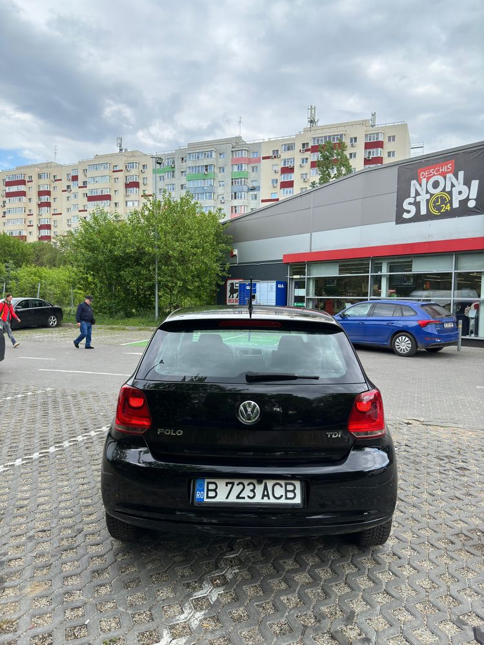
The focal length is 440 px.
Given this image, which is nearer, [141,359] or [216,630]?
[216,630]

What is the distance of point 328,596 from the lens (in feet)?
7.77

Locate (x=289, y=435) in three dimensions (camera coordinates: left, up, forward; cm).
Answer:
(-26, -61, 236)

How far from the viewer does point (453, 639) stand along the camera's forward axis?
81.7 inches

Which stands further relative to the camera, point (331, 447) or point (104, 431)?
point (104, 431)

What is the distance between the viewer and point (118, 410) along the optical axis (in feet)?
8.43

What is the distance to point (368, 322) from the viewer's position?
12.8m

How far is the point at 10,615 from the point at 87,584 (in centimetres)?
39

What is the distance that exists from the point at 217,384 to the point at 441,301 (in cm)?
1546

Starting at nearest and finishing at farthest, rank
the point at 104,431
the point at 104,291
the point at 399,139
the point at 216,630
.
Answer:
the point at 216,630, the point at 104,431, the point at 104,291, the point at 399,139

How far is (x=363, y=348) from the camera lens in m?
14.1

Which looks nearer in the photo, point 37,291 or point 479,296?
point 479,296

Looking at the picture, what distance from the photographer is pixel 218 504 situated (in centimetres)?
230

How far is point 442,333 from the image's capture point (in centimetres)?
1170

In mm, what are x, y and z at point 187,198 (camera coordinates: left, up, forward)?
(3346, 7623, 26703)

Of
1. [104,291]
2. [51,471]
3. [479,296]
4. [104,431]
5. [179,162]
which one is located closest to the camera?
[51,471]

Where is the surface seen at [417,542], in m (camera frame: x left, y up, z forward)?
(-1.18, -1.48, 2.93)

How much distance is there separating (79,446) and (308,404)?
3.40m

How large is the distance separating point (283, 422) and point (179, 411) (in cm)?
58

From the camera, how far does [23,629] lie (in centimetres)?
211

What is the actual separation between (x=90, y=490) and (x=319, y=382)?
235cm

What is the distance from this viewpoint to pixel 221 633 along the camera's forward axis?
2098 mm

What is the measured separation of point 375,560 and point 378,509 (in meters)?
0.55
